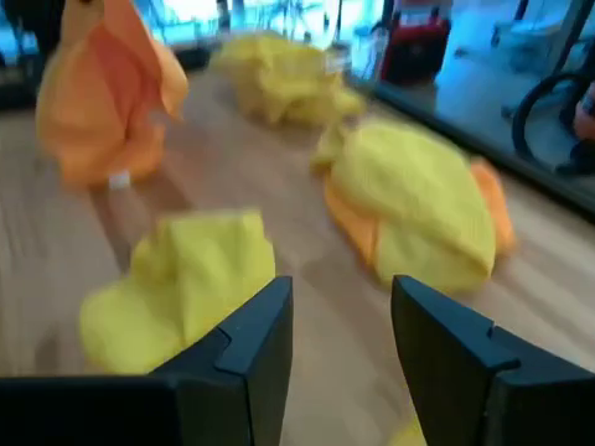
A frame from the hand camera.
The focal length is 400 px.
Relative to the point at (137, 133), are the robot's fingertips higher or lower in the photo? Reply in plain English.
The robot's fingertips are lower in the photo.

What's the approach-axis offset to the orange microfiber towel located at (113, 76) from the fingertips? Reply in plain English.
About 33.7 centimetres.

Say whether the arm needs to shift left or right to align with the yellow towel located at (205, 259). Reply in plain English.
That's left.

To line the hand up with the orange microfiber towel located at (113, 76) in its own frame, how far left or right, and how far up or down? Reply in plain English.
You'd move 21.2 centimetres left and 5.5 centimetres up.

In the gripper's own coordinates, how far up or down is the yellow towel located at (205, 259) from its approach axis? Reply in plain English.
Move the gripper 6.6 centimetres down.

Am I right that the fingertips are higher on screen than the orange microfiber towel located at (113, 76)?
No.

